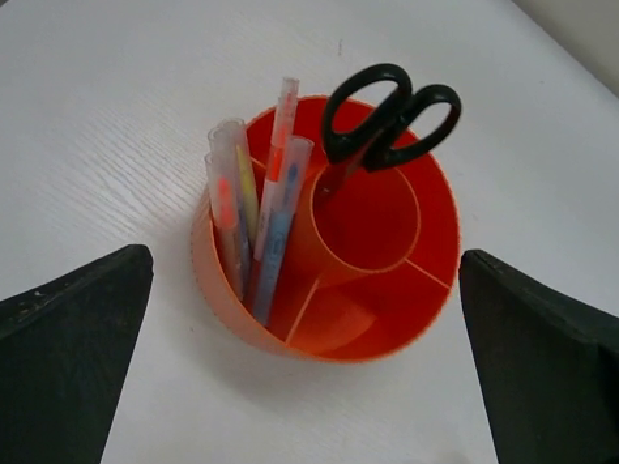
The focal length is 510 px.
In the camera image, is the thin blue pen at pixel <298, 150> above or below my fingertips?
above
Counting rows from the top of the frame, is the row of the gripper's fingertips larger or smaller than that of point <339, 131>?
larger
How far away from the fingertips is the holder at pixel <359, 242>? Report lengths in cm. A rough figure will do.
16
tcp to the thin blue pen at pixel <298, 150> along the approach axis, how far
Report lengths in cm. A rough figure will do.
9
